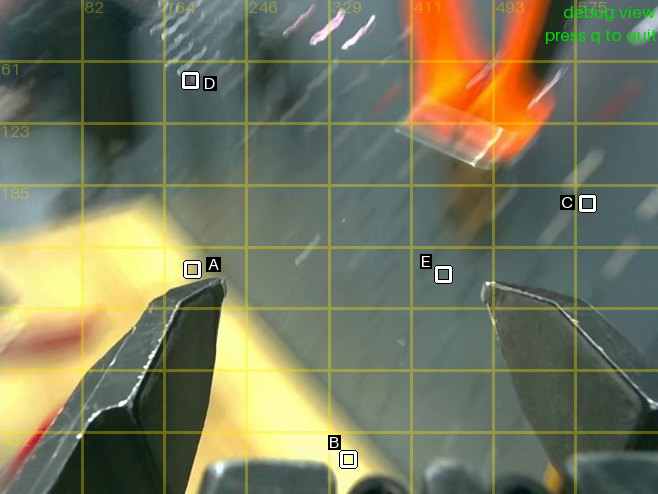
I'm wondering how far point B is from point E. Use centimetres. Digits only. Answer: 16.5
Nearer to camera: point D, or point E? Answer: point E
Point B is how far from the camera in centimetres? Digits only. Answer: 28.7
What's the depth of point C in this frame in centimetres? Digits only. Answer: 14.9
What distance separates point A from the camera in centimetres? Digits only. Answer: 45.5
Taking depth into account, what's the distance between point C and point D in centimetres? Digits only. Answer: 31.5
